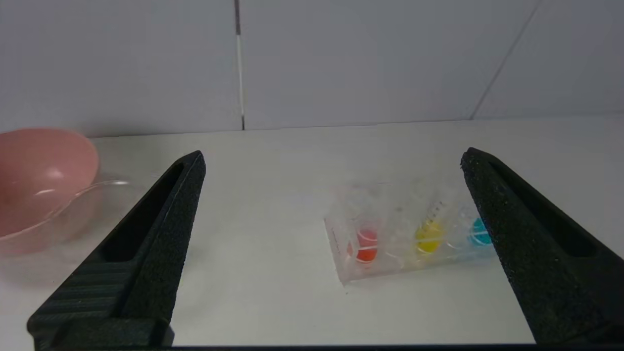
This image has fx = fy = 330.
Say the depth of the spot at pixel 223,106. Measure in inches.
18.2
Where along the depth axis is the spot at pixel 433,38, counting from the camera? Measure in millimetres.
444
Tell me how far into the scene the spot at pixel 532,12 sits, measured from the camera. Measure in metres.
0.446
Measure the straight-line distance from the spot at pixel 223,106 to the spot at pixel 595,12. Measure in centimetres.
55.3
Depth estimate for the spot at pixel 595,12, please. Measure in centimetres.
46.7
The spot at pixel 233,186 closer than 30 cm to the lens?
no
